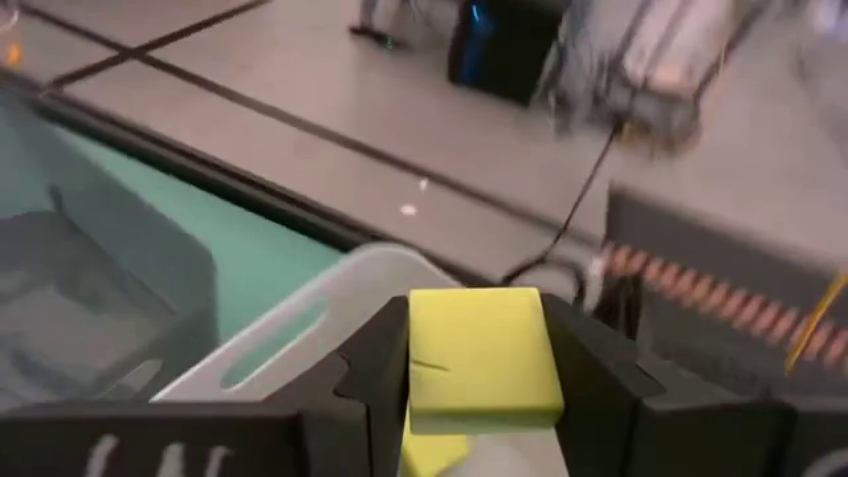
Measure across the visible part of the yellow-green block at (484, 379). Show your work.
Real size ≈ 3.0 cm
Opposite edges: (483, 290), (486, 433)
Size in pixels = √((486 - 483)² + (433 - 290)²) = 143 px
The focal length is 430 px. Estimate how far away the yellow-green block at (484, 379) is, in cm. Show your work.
Depth = focal length × real size / size in pixels = 430 × 3.0 / 143 = 9.0 cm
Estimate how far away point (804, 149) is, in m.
2.530
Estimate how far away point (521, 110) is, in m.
2.197
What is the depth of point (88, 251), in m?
0.259
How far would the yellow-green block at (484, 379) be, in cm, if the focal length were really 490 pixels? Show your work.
Depth = focal length × real size / size in pixels = 490 × 3.0 / 143 = 10.3 cm
